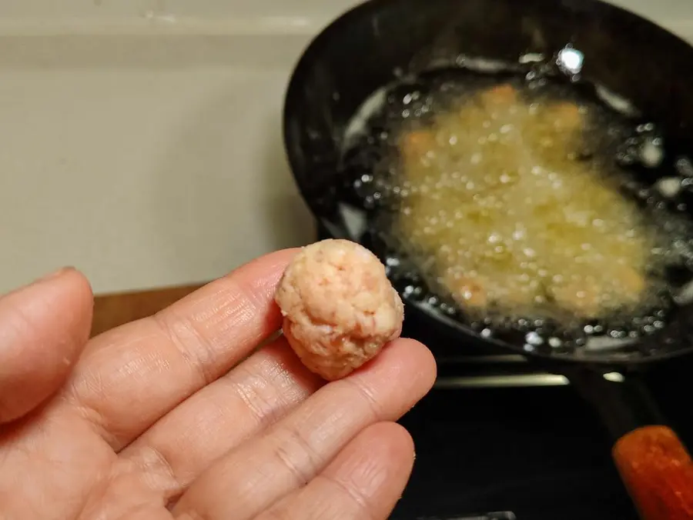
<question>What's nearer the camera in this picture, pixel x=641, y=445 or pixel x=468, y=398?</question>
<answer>Pixel x=641, y=445.</answer>
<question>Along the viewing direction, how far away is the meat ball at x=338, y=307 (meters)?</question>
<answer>0.241 m.</answer>
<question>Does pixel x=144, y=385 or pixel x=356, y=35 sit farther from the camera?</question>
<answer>Pixel x=356, y=35.</answer>
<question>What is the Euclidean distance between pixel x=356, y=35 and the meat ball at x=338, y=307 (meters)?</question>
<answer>0.127 m.</answer>
